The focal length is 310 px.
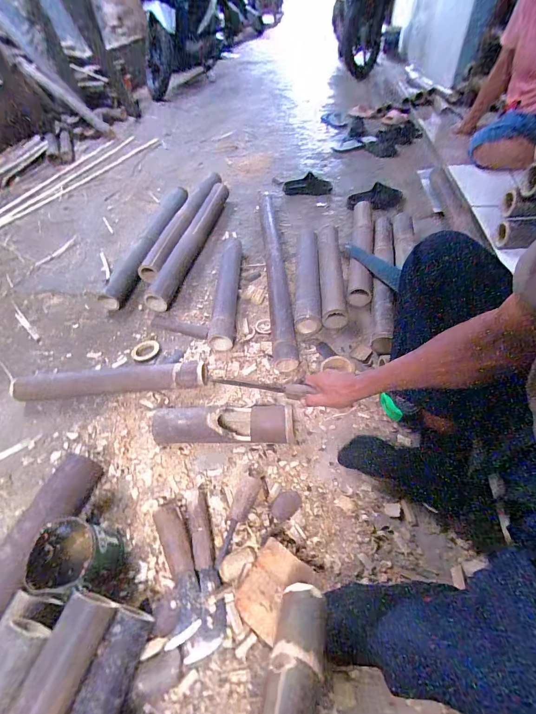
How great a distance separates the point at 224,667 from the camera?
1.542 feet

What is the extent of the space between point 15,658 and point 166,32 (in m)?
2.972

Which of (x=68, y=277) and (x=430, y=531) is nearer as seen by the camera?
(x=430, y=531)

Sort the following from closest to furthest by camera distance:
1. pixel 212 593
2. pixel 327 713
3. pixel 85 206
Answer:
pixel 327 713 < pixel 212 593 < pixel 85 206

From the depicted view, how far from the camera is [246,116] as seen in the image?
220.5 cm

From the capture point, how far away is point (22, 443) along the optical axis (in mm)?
720

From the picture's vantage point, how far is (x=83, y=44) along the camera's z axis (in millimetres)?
1935

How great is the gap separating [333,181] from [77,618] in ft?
5.527

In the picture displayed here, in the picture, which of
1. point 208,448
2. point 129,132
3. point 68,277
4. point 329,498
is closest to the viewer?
point 329,498

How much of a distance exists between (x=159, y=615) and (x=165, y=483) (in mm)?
214

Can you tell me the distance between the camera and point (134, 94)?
2108mm

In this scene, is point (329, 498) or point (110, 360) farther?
point (110, 360)

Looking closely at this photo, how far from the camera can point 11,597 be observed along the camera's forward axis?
482 mm

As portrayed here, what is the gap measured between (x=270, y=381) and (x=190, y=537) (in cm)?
38.0

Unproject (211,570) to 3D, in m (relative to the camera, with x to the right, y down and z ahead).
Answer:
(-0.097, 0.369, 0.538)

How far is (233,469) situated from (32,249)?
1.276 metres

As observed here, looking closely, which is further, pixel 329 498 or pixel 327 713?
pixel 329 498

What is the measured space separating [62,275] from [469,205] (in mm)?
1500

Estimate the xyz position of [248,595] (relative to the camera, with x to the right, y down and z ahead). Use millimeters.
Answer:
(-31, 377, 492)

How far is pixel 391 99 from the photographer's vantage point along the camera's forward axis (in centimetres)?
197.5

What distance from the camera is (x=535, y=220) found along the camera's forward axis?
0.883m

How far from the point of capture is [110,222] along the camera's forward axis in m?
1.407

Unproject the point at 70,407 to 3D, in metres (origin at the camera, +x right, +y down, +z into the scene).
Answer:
(-0.494, 0.126, 0.781)
